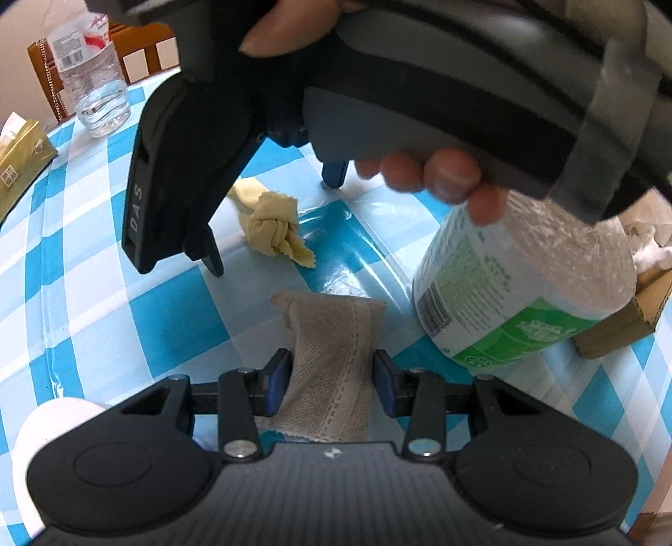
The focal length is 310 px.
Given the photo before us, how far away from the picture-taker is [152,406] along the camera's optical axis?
0.077m

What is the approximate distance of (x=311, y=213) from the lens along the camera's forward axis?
0.730ft

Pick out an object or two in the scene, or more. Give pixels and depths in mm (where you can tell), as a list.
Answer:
- gold tissue pack [21,167]
- beige mesh pouch [331,336]
- wooden chair [142,45]: 457 mm
- green-wrapped paper roll [524,286]: 102 mm
- white roll [45,428]
- cardboard box [630,318]

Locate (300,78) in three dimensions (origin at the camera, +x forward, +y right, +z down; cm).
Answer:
(9.0, -1.1, -6.9)

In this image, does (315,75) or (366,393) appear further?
(366,393)

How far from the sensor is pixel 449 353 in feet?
0.563

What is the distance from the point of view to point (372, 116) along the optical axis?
8.7 centimetres

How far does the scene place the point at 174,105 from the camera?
0.076 meters

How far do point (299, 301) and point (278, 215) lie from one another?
0.057m

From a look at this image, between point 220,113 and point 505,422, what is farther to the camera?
point 220,113

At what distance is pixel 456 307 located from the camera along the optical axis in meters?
0.146

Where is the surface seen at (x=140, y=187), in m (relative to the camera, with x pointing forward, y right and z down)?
(0.095, -0.070, -0.035)

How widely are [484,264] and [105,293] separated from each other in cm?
23.3

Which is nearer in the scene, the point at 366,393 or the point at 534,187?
the point at 534,187

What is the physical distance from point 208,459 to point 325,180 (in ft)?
0.689

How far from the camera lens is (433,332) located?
173 mm

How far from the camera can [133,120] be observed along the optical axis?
27.5 centimetres

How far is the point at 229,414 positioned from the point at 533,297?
0.363 feet
